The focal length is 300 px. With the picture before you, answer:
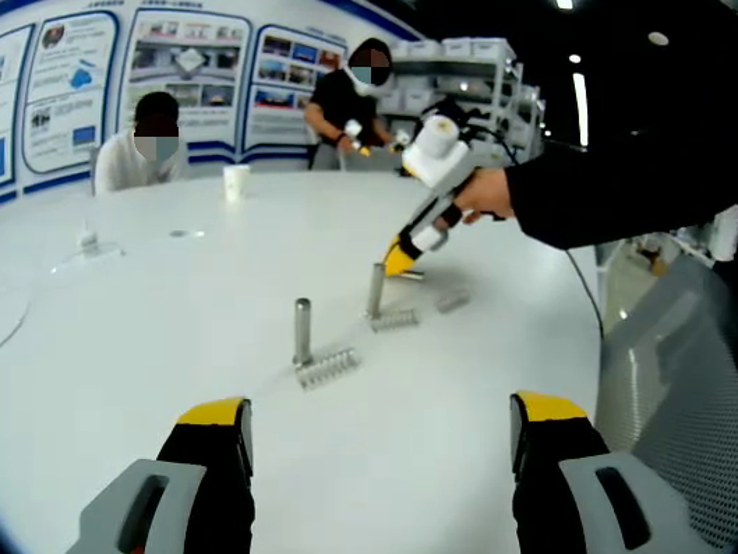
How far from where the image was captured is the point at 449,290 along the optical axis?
383mm

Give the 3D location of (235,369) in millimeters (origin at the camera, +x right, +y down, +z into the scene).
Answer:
(-107, 74, 212)

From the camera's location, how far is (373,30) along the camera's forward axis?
2.286 meters

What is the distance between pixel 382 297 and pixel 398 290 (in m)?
0.030

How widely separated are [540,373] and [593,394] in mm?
66

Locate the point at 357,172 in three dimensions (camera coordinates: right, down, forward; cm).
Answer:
(-5.7, -51.7, 140.1)

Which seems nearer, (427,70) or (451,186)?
(451,186)

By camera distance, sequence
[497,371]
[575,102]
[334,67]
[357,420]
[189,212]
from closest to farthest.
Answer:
[357,420], [497,371], [189,212], [334,67], [575,102]

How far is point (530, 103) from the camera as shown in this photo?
2.719 meters

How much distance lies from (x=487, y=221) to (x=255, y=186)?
71.3cm

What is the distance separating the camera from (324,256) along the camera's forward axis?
17.06 inches

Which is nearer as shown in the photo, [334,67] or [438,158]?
[438,158]

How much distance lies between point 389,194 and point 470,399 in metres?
0.824

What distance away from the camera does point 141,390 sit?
0.537 ft

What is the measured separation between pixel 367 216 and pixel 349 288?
339 millimetres

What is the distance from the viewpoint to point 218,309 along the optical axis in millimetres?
276

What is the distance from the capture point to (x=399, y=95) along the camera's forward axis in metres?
2.725

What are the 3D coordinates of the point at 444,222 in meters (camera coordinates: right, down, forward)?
(0.085, -0.061, 0.322)

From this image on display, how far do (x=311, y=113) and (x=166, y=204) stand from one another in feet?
3.692

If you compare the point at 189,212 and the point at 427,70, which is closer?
the point at 189,212

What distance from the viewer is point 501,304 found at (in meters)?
0.364

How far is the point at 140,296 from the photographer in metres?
0.262

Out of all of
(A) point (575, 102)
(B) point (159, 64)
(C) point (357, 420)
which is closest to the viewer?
(C) point (357, 420)
